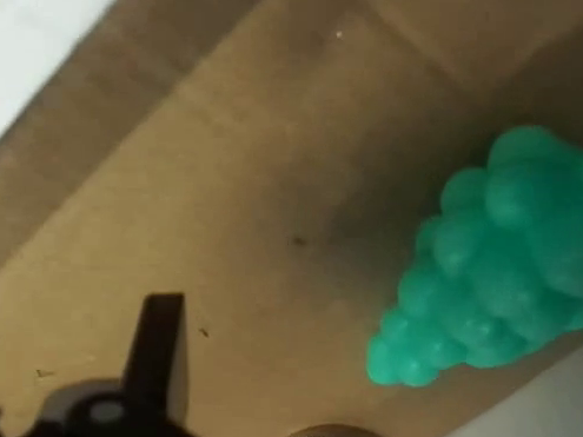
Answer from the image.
depth of the spot at (28, 408) (cm) ... 23.7
the spot at (231, 90) camera range (cm) ... 18.3
point-to-point distance the spot at (470, 406)–the spot at (231, 90) (cm) ... 10.4
nearer of the spot at (366, 41) and the spot at (92, 252) ... spot at (366, 41)
the spot at (78, 176) camera range (cm) ... 19.6
